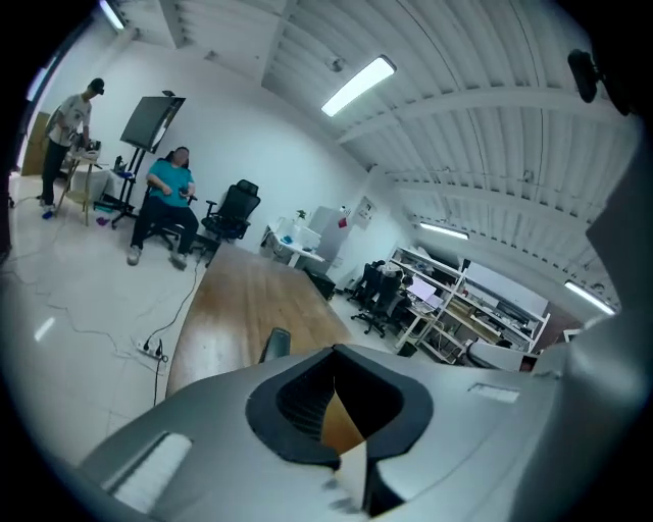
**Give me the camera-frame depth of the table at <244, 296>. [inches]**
roughly 17.3 in

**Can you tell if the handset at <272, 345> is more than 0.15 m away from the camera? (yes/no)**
yes

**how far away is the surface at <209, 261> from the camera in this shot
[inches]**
roughly 62.5 in

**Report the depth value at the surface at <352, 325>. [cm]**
roughly 216.1 cm

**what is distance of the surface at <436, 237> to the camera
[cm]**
roughly 338.0 cm

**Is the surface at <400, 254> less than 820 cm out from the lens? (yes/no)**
yes

